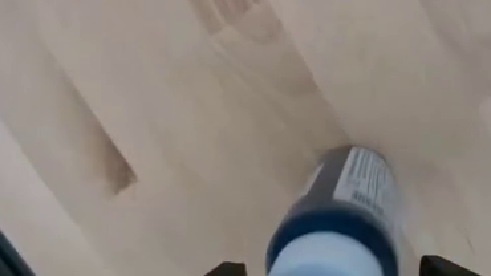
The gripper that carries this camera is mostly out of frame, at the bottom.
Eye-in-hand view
### Teleop question: on the wrist feed, do I drive up or down to aim at the printed label near (366, 183)?
up

### gripper to the bottle near (332, 258) move?? left right up down fwd back
Measure in inches. A rough figure will do.
0 to the left, 1 up, 1 back

### How far does the printed label near (366, 183) lie from the point of view of this shot? Measure in inches. A rough figure will do.
5

